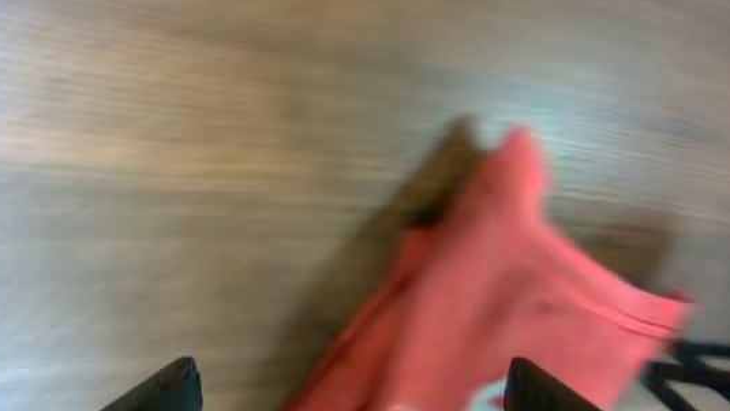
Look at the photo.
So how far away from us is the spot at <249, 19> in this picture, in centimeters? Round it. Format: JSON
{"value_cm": 15}
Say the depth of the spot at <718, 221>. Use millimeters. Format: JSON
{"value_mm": 291}
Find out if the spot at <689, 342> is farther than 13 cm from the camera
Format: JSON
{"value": true}
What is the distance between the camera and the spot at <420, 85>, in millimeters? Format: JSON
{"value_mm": 184}
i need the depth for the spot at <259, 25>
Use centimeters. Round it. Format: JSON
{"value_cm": 15}
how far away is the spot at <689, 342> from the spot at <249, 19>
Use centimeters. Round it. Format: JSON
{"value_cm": 34}
